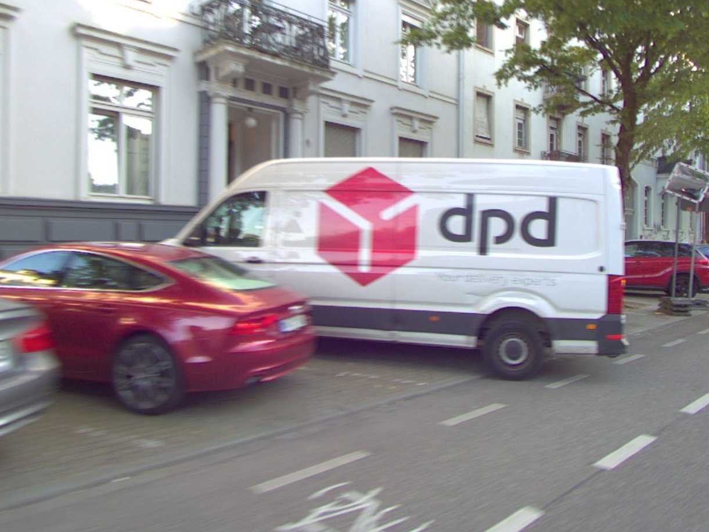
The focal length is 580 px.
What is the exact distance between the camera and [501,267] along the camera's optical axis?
6.87m

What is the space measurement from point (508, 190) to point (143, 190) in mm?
7587

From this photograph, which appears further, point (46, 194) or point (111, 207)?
point (111, 207)

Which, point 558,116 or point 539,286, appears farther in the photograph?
point 558,116

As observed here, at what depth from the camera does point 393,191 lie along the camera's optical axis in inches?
283

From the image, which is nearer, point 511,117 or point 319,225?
point 319,225

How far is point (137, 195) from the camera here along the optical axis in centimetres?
1096

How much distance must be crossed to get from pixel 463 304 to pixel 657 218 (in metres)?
28.0

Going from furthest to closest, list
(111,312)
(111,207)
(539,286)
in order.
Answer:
(111,207) → (539,286) → (111,312)

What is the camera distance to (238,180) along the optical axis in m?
7.57

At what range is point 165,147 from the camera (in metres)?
11.1

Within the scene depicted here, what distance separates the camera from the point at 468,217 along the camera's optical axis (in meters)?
6.94

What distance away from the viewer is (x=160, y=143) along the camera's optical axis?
36.2 ft

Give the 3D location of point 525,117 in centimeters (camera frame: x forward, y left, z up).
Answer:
(2131, -634, 530)

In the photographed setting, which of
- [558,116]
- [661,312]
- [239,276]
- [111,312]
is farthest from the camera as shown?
[558,116]

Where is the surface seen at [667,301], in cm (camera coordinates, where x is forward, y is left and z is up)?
(1369, -729, -78)

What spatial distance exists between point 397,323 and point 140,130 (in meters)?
7.13

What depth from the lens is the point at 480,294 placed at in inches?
274

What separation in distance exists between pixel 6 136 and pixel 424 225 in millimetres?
6992

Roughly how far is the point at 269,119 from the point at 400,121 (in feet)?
13.6

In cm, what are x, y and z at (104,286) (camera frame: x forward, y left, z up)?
(577, 252, -19)

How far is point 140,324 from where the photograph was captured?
5.02m

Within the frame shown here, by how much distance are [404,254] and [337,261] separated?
0.84 meters
